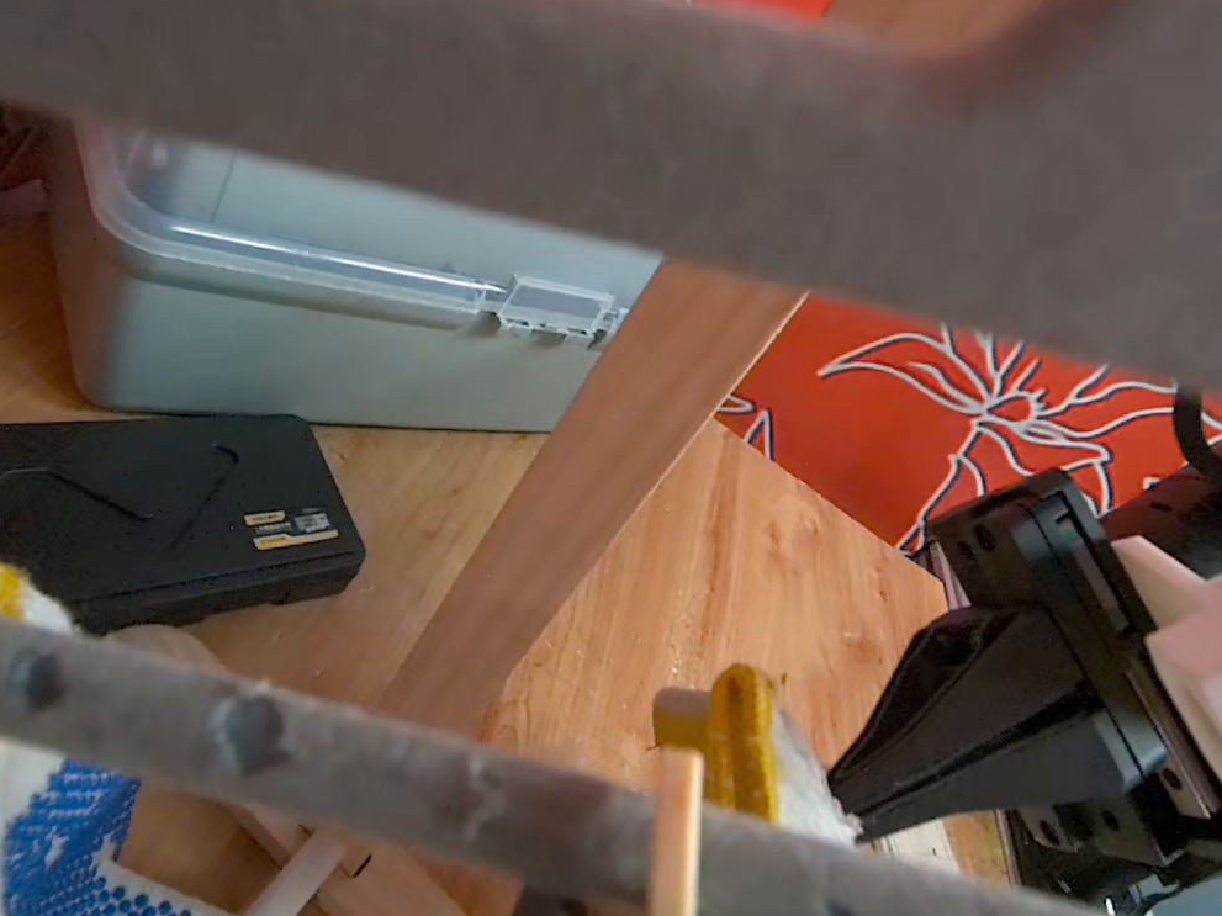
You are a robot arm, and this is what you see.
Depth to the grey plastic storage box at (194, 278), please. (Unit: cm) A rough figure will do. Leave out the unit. 33
